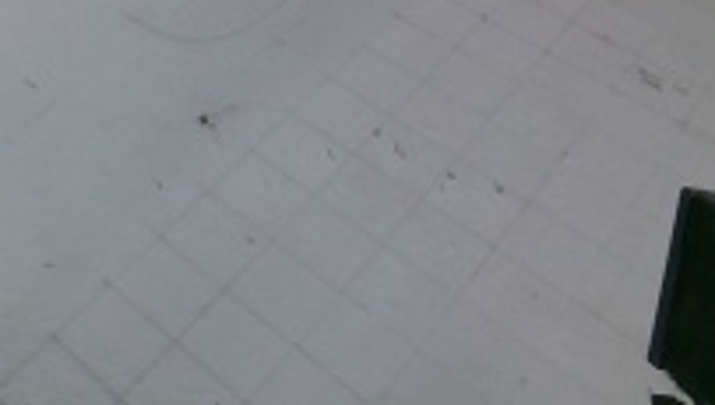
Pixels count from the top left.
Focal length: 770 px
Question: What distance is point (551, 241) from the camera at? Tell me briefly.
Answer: Point (551, 241) sits 0.226 metres from the camera.

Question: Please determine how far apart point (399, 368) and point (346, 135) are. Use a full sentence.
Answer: Taking depth into account, point (399, 368) and point (346, 135) are 0.073 metres apart.

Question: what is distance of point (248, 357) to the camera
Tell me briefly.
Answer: The image puts point (248, 357) at a depth of 0.191 metres.

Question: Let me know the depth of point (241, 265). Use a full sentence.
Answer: In this image, the depth of point (241, 265) is roughly 0.204 metres.

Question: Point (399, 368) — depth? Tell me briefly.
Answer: The image puts point (399, 368) at a depth of 0.197 metres.

